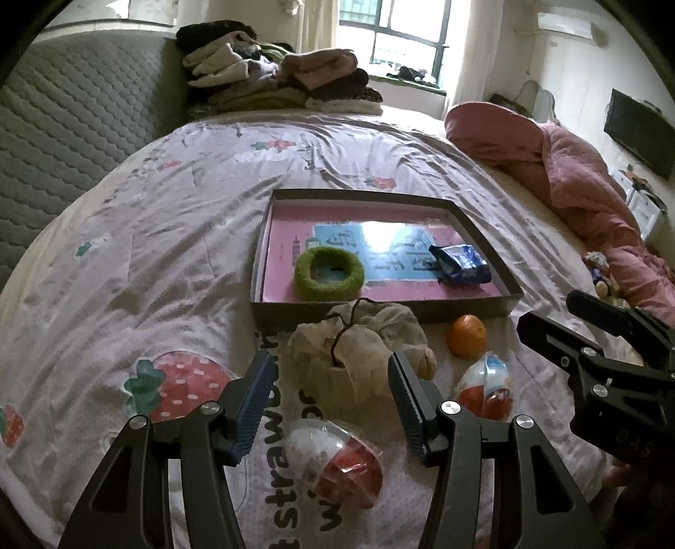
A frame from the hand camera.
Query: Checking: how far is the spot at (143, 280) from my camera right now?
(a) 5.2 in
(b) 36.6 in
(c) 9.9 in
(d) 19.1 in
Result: c
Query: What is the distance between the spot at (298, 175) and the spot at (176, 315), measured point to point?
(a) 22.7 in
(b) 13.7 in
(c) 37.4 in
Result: b
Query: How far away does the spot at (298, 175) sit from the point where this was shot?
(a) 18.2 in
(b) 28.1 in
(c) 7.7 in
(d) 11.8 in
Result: a
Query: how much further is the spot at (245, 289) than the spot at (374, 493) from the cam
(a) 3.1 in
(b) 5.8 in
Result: b
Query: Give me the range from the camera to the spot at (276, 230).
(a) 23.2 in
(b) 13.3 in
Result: b
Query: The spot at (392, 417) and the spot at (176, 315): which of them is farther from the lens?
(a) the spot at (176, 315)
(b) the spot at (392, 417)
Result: a
